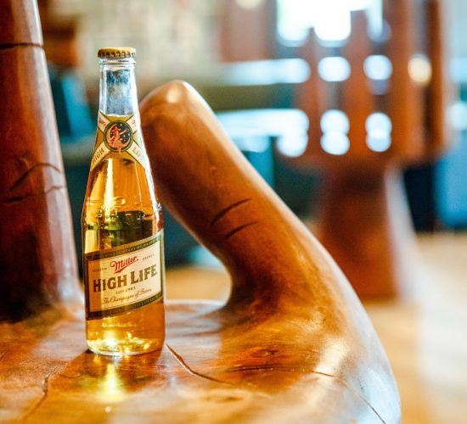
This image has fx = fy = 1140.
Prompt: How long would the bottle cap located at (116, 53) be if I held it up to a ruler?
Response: Roughly 2.8cm at its longest.

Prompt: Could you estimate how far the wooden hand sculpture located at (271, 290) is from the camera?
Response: The camera is 96.3cm from the wooden hand sculpture located at (271, 290).

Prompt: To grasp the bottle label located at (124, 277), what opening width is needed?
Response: It's about 7.1cm across.

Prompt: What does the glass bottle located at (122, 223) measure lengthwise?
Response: Roughly 23.8cm at its longest.

